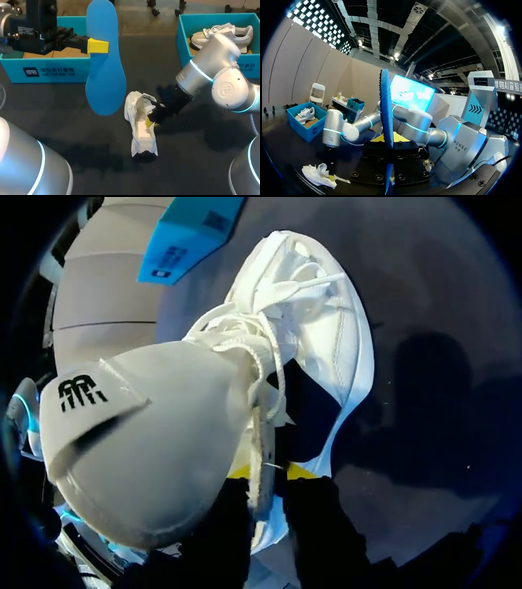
The estimated depth of the surface at (373, 496) from the camera is 115 millimeters.
Of the surface at (408, 461) and the surface at (365, 506), the one sitting further away is the surface at (365, 506).
The vector from the surface at (407, 336) to the surface at (408, 461) has a length of 94 millimeters.
Straight-line distance, the surface at (333, 367) to the surface at (356, 352): 20 millimeters.
The surface at (339, 329) is at a depth of 96 millimeters.
The camera sees the surface at (356, 352) at a depth of 100 millimeters.
